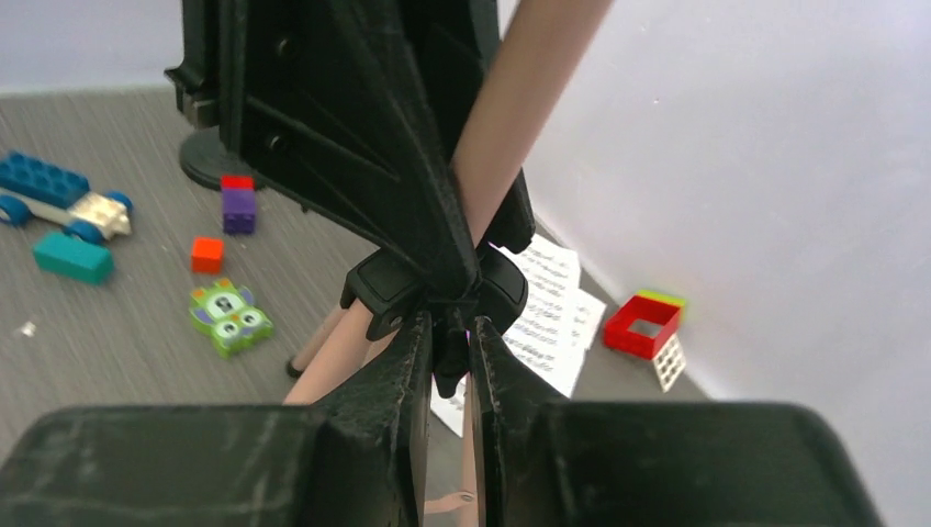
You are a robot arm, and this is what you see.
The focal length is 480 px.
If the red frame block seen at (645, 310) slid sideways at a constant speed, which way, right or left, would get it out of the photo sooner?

Right.

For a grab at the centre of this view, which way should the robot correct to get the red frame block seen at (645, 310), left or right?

Right.

